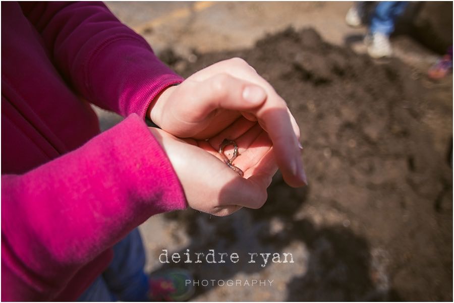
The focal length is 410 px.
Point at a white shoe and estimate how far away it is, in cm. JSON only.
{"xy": [378, 45], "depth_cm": 190.1}
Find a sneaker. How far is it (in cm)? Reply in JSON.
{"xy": [171, 286], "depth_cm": 120.8}
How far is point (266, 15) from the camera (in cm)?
208.9
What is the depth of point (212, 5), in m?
2.155
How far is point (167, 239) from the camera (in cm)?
132.4
